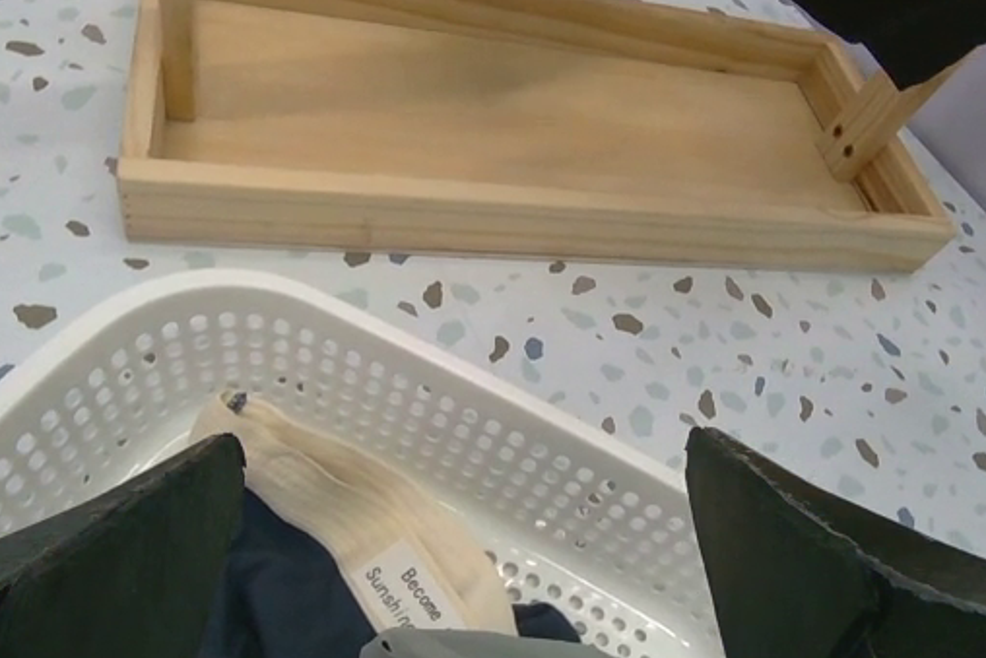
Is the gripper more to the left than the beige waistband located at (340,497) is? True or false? False
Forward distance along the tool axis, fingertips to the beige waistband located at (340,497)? 82 mm
